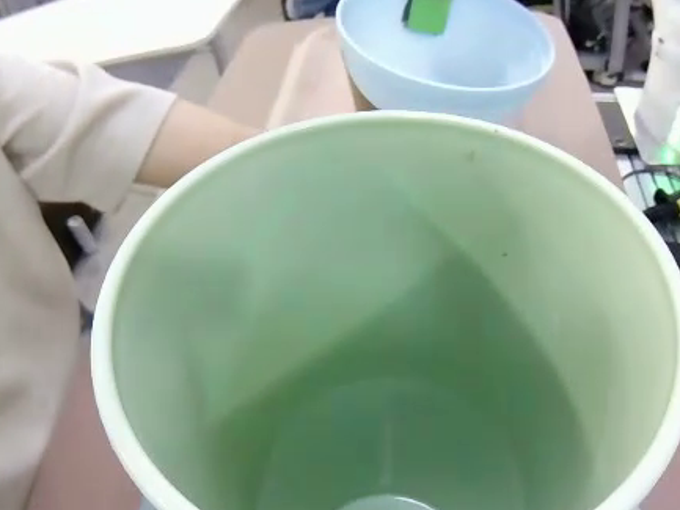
Does the spot at pixel (197, 19) appear deeper in the image than the spot at pixel (256, 85)? Write 1 for yes and 0 for no.
1

The spot at pixel (250, 10) — depth? In m, please. Reply in plain English.
3.42 meters from the camera.

What is the Euclidean distance between the spot at pixel (197, 19) and the spot at pixel (76, 319)? In m, please. Reply in plain English.
They're about 0.88 meters apart.

How far away does the spot at pixel (76, 319) sit from the point where this was shot? In m, please. Reply in plain English.
Looks like 0.58 meters.

